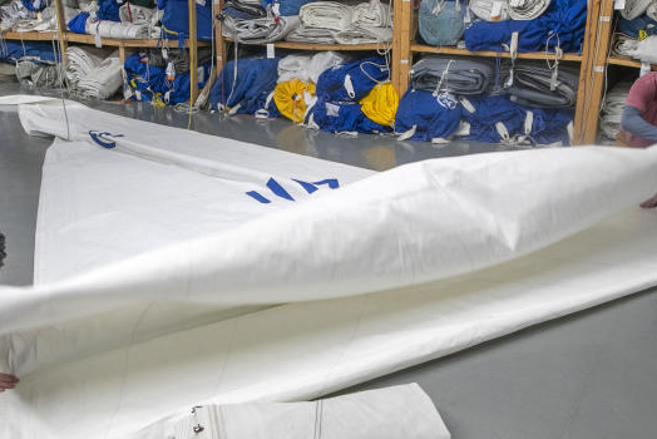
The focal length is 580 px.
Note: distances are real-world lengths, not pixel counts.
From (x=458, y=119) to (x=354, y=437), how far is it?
323 cm

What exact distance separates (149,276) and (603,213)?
1704 mm

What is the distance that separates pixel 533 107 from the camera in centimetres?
414

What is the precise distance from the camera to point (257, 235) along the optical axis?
1.76 metres

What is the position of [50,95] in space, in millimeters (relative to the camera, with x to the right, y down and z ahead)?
(-3123, -1399, 6363)

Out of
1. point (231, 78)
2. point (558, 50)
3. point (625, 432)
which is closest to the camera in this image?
point (625, 432)

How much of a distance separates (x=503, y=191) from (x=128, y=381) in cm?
140

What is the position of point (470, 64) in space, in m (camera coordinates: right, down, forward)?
(1.05, -1.15, 4.21)

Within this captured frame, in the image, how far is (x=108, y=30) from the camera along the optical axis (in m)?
5.79

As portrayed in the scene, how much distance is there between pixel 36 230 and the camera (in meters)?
2.87

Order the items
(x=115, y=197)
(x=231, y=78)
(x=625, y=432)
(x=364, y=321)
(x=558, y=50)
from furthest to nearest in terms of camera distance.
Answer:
(x=231, y=78), (x=558, y=50), (x=115, y=197), (x=364, y=321), (x=625, y=432)

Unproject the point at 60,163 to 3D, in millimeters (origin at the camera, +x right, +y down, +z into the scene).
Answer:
(-1764, -376, 3775)

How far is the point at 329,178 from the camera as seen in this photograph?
3.40 m

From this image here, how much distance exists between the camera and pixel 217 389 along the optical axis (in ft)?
5.64

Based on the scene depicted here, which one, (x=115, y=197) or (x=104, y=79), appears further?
(x=104, y=79)

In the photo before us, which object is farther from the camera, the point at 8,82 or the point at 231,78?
the point at 8,82

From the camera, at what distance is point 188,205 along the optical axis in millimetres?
3085

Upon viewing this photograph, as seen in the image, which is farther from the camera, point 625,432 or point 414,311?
point 414,311

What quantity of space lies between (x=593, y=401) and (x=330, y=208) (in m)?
0.97

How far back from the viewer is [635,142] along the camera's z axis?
9.02 ft

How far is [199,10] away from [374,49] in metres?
1.83

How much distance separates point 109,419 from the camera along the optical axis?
1.62 metres

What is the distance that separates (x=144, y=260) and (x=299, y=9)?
3.77 m
